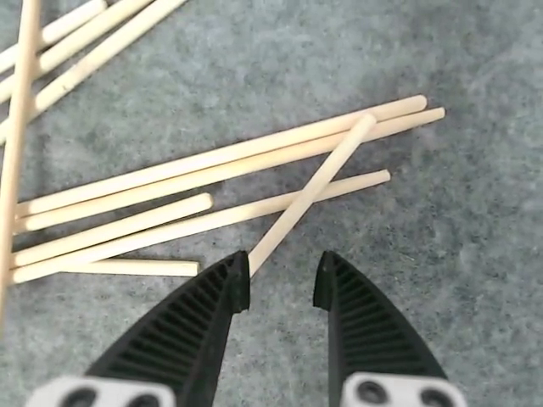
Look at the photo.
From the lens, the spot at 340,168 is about 14.1 cm away.
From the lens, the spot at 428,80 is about 13.9 cm away.
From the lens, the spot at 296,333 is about 14.4 cm away.
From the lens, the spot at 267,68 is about 14.2 cm away.
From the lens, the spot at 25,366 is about 15.0 cm away.
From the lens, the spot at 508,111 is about 13.9 cm away.
